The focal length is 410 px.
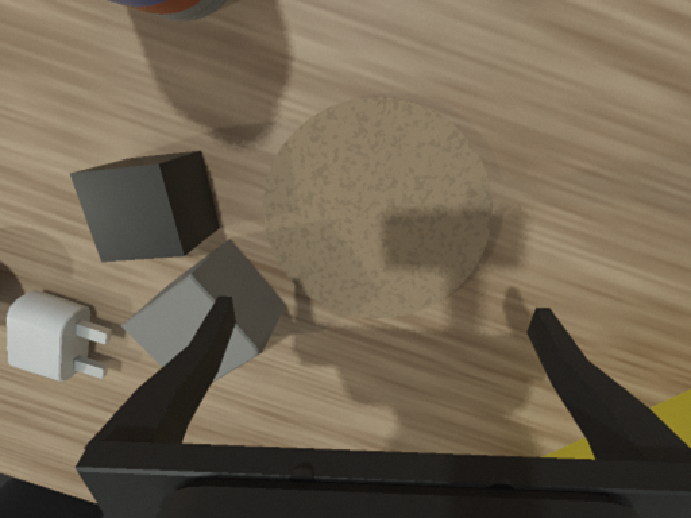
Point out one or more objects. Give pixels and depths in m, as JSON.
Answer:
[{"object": "charger", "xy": [53, 336], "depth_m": 0.189}, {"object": "block", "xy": [196, 298], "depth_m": 0.150}, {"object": "cube", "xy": [147, 205], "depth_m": 0.145}]

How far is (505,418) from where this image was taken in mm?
205

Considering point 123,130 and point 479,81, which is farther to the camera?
point 123,130

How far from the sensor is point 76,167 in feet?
0.587

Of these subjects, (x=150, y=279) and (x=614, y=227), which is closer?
(x=614, y=227)

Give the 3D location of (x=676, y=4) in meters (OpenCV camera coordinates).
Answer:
(0.108, -0.083, 0.135)

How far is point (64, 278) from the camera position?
201 millimetres

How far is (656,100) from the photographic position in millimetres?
146

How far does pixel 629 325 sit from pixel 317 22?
0.584 feet

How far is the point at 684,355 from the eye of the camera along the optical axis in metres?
0.181

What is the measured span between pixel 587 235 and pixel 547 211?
2.0 centimetres

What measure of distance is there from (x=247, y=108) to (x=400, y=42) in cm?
6.2

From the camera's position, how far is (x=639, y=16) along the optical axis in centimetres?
13.7

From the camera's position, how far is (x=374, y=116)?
154 millimetres

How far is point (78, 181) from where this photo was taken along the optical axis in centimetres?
14.4

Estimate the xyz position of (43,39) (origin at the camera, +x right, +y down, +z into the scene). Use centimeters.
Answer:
(-11.7, -8.5, 16.0)

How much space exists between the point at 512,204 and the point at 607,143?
1.53 inches

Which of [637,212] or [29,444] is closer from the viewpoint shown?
[637,212]
